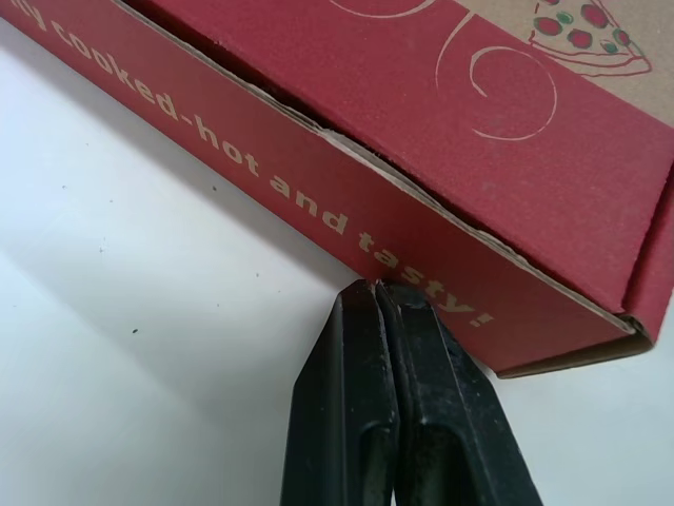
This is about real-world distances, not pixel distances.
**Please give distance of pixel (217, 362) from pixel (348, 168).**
2.3 in

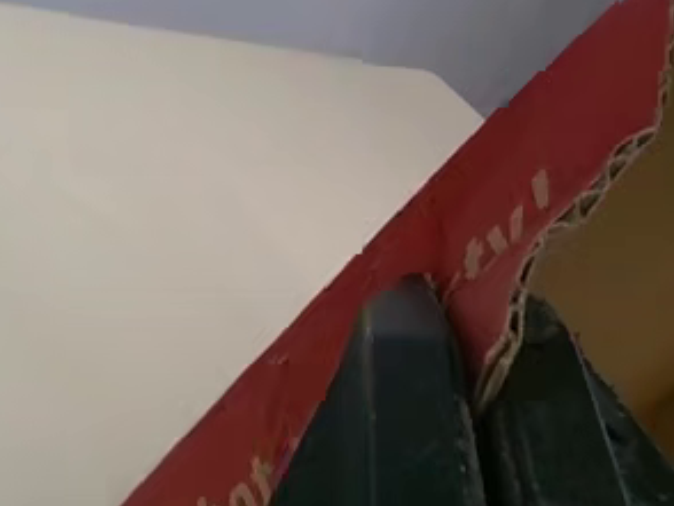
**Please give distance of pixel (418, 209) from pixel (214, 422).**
1.7 in

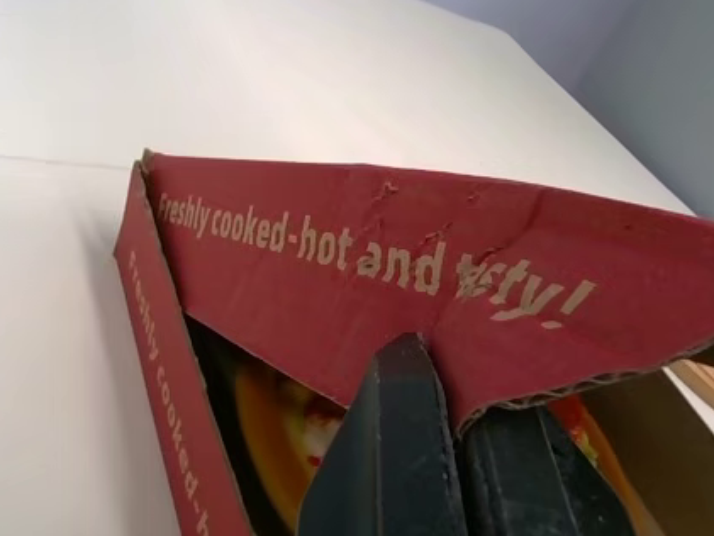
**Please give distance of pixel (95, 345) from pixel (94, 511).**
2.2 in

